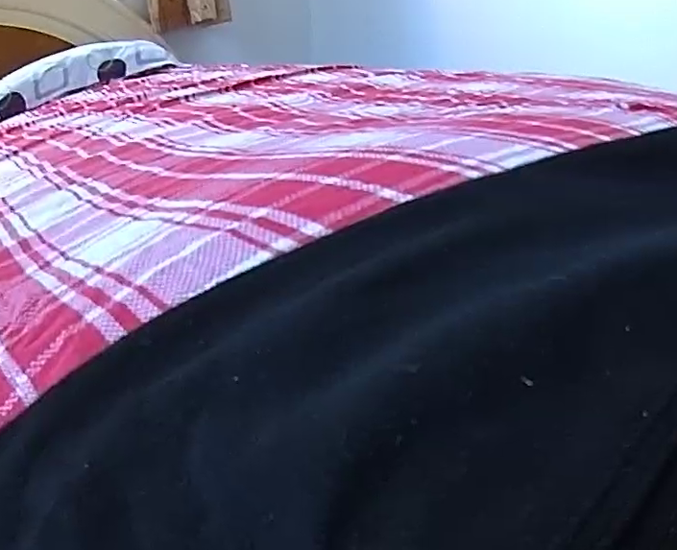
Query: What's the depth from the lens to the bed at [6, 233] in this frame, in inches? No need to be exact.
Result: 15in
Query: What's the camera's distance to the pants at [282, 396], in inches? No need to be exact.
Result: 6in
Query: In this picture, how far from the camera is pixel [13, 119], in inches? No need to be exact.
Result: 46in
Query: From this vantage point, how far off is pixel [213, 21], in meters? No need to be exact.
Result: 1.87m
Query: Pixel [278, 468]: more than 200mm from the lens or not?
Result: No
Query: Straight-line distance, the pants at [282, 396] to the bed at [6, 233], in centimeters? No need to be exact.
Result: 34cm
